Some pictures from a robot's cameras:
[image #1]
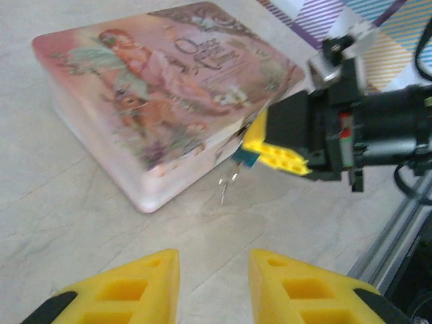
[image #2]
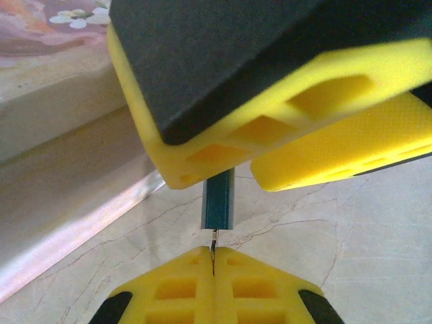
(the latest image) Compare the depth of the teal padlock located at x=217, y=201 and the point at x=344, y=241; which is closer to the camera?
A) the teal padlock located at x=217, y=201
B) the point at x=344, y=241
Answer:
A)
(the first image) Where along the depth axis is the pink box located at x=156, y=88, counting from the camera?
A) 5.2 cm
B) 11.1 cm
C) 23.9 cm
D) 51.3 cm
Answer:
C)
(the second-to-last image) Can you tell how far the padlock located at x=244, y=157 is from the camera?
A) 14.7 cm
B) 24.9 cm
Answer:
B)
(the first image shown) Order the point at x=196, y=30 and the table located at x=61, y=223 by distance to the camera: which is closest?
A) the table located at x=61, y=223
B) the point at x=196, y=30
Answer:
A)
